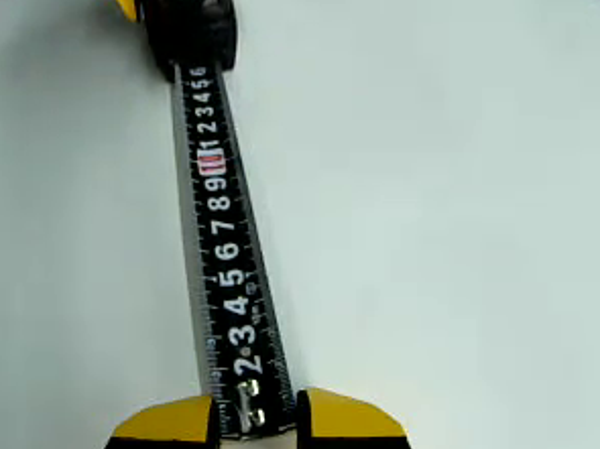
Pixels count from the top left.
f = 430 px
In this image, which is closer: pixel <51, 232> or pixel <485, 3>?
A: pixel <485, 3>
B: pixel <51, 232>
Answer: B
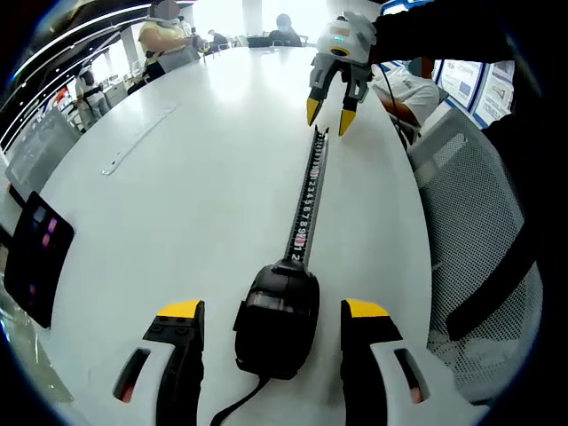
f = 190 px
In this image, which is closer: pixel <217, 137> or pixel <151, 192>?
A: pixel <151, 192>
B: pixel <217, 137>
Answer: A
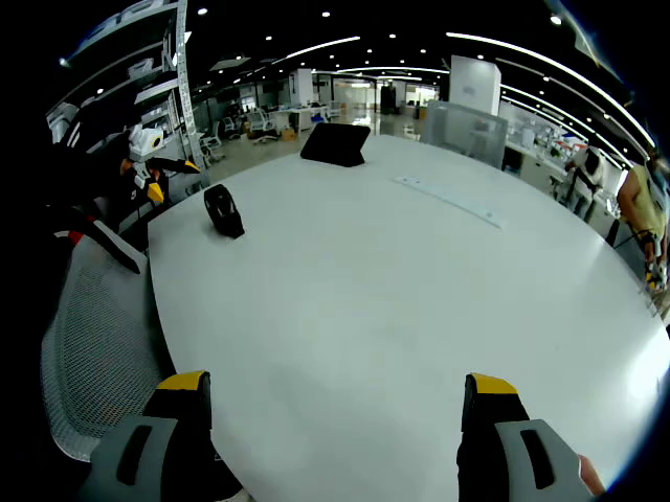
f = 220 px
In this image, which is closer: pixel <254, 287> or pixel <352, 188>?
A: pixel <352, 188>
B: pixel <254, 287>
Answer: B
